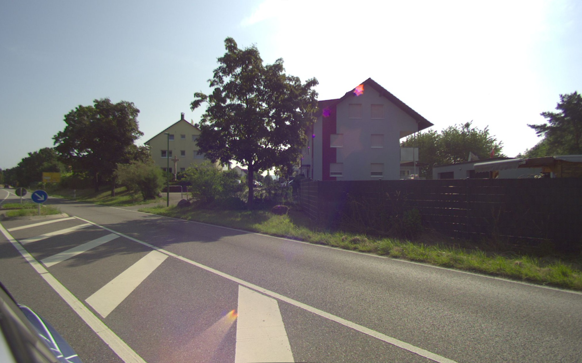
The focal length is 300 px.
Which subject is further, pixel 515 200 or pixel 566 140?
pixel 566 140

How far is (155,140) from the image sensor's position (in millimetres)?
47650

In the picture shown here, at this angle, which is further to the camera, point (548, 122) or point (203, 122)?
point (548, 122)

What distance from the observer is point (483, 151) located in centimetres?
4380

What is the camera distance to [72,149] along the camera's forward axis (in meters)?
31.9

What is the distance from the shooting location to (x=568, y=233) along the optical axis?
6771mm

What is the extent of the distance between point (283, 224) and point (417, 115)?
2070cm

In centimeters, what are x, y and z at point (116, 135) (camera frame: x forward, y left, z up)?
(2875, 1617, 411)

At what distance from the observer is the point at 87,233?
30.6ft

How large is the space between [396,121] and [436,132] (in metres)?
32.7

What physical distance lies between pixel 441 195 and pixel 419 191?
64 centimetres

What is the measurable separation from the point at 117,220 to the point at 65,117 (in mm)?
28592

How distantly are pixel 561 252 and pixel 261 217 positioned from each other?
1017 cm

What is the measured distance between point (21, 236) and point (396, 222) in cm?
1113

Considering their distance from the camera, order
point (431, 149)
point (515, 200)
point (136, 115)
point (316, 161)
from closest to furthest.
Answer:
point (515, 200)
point (316, 161)
point (136, 115)
point (431, 149)

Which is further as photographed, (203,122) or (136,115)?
(136,115)

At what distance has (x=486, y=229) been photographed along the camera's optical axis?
7.85 meters

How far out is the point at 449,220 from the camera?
28.0 feet

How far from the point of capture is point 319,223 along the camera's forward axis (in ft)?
36.8

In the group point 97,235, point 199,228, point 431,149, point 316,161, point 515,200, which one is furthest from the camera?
point 431,149

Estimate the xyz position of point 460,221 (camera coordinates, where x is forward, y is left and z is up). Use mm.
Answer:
(8235, -4736, -1088)

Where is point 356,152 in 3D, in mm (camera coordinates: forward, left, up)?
(27660, -6347, 2452)

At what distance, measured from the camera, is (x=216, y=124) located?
16026 mm
